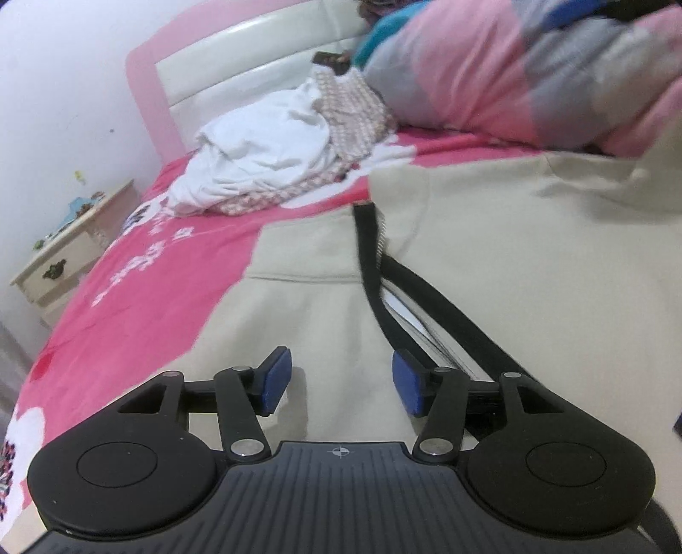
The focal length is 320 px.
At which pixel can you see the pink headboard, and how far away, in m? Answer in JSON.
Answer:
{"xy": [238, 68], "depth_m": 0.898}

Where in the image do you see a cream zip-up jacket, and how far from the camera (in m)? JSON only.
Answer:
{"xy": [511, 264], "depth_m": 0.185}

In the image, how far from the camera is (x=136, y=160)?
103.9 cm

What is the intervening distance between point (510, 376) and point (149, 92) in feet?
4.329

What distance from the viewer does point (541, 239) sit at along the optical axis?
0.190 meters

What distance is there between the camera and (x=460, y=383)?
9.2 cm

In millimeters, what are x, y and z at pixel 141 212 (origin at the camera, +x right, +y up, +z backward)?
(-481, 165, -642)

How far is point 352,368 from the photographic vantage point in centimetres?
16.7

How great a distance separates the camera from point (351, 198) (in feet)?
1.072

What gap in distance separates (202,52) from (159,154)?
1.362 ft

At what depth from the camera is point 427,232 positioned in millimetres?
234

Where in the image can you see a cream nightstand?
[65,260]

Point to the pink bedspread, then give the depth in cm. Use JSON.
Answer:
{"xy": [140, 272], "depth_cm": 37.3}

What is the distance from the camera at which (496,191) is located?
0.239m

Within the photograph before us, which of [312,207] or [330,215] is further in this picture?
[312,207]

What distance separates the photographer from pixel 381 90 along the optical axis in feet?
1.448

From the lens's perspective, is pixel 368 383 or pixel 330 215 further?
pixel 330 215

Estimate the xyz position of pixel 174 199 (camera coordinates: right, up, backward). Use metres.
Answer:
(-0.286, 0.138, -0.478)

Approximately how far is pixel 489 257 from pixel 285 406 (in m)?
0.155

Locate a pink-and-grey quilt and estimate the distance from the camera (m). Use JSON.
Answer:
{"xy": [533, 71], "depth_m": 0.233}

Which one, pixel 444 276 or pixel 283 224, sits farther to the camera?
pixel 283 224

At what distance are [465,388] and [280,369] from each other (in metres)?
0.073
